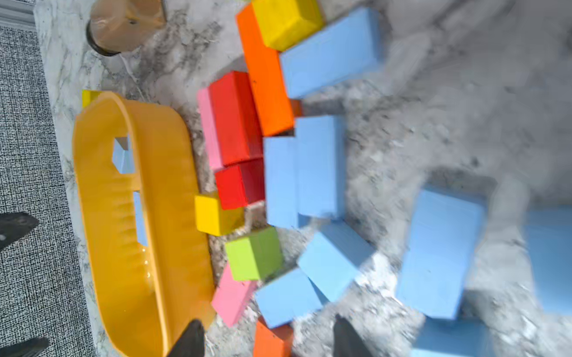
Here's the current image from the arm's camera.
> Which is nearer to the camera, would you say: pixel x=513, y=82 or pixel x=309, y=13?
pixel x=513, y=82
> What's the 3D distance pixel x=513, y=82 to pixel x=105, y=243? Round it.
about 40 cm
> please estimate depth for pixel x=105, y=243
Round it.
about 35 cm
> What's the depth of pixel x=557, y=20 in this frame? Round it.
about 13 cm
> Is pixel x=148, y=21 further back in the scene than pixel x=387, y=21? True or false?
true
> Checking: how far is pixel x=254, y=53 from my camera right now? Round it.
about 21 cm
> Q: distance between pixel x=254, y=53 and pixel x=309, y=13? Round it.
about 5 cm
